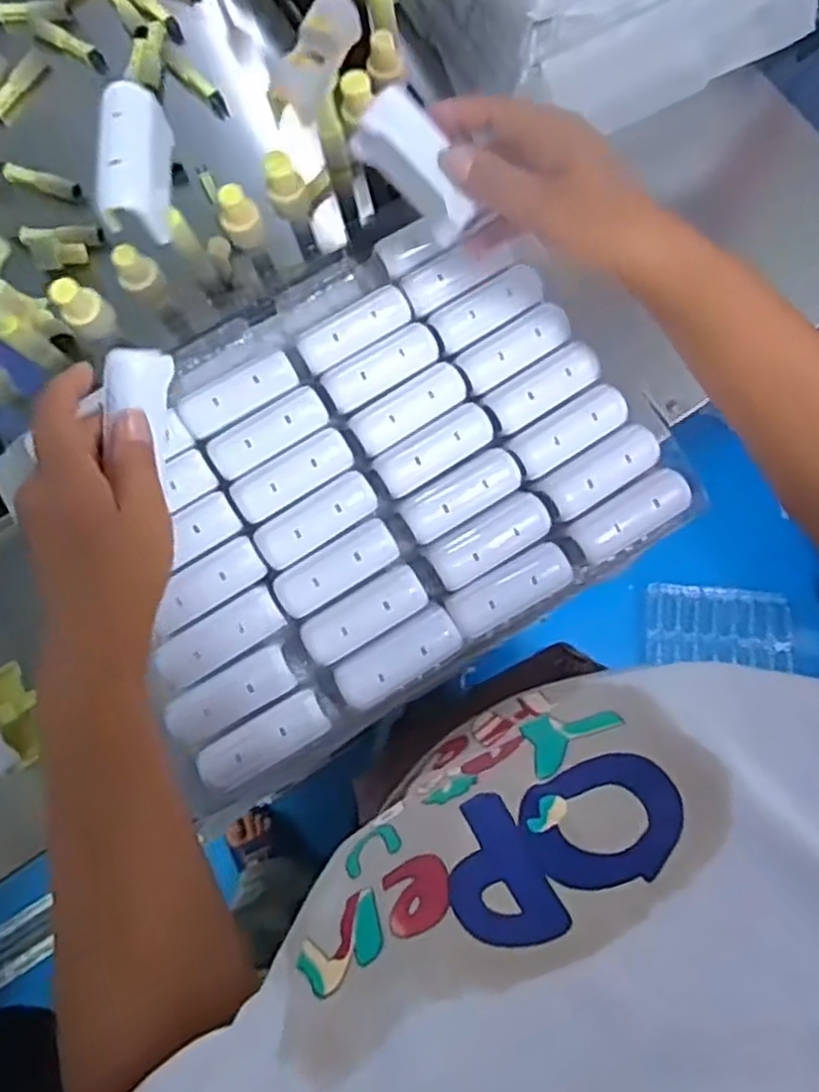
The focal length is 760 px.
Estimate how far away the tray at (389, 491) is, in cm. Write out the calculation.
Endpoints: (165, 726), (636, 404)
Actual size ≈ 36.1 cm
Size in pixels = √((636 - 165)² + (726 - 404)²) = 571 px
Depth = focal length × actual size / size in pixels = 760 × 36.1 / 571 = 48.0 cm
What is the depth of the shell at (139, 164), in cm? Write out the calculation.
Endpoints: (137, 83), (132, 238)
Actual size ≈ 8.6 cm
Size in pixels = √((137 - 132)² + (238 - 83)²) = 155 px
Depth = focal length × actual size / size in pixels = 760 × 8.6 / 155 = 42.2 cm
